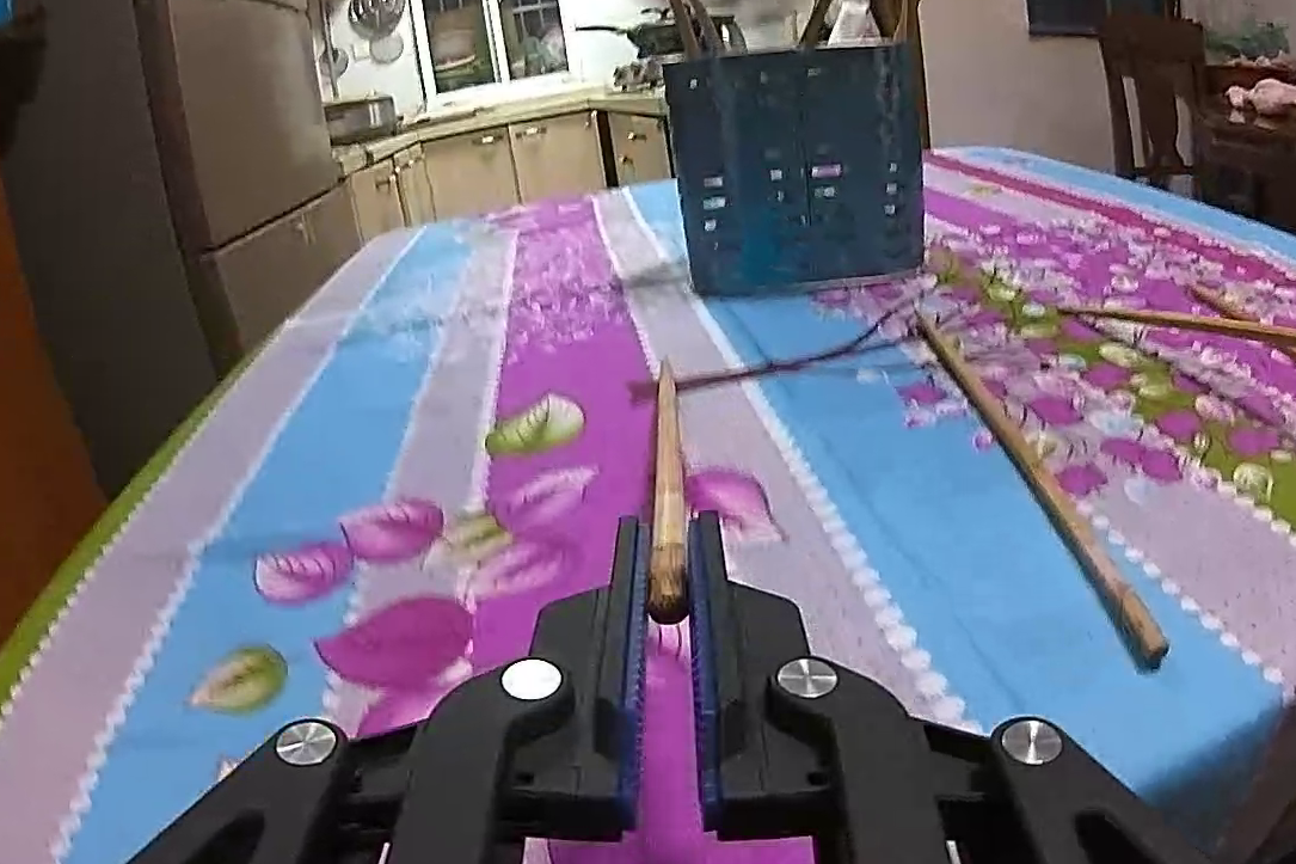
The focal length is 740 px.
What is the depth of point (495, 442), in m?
0.306
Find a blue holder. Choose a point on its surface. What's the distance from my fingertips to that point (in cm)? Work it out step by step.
Where the fingertips would meet: at (660, 533), depth: about 13.1 cm
Blue holder: at (798, 169), depth: about 40.4 cm
Forward = object depth - fingertip depth = 40.4 - 13.1 = 27.3 cm
Right of the fingertips: about 7.7 cm
Down from the fingertips: about -13.2 cm
Straight-line distance = sqrt(forward^2 + right^2 + down^2) = sqrt(27.3^2 + 7.7^2 + (-13.2)^2) = 31.3 cm
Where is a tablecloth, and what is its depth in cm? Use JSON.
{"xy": [380, 366], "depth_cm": 40.8}
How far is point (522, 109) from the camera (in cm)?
310.4
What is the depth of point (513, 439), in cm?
30.7
